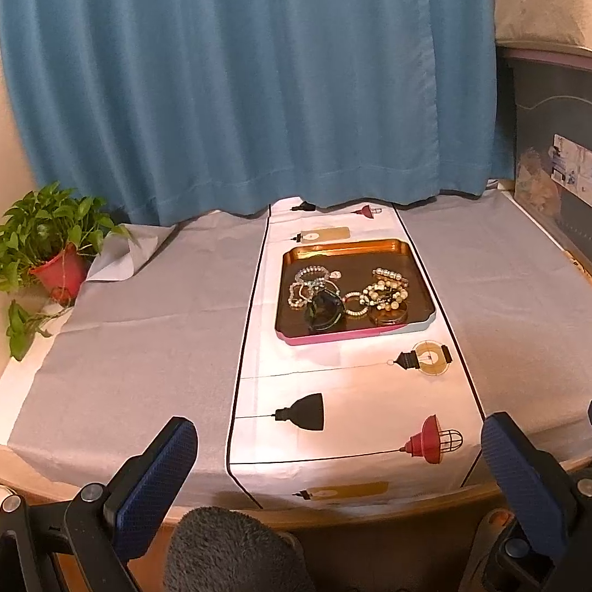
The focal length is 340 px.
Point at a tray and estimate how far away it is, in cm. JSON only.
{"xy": [354, 260], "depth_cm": 66.0}
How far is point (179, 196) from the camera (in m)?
0.779
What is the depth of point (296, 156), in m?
0.756
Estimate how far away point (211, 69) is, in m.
0.560
